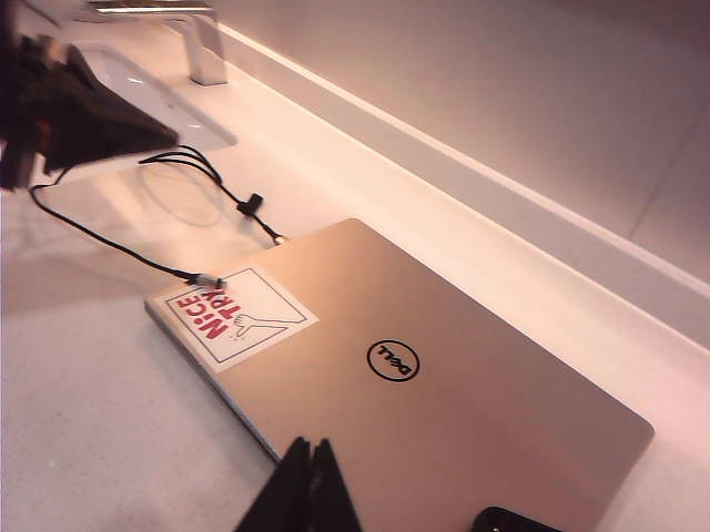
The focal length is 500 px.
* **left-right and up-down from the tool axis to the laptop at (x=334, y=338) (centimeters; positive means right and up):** [-2, -17]
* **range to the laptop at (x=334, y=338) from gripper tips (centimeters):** 29
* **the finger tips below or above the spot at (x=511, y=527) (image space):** above
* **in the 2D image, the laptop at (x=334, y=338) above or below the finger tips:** above
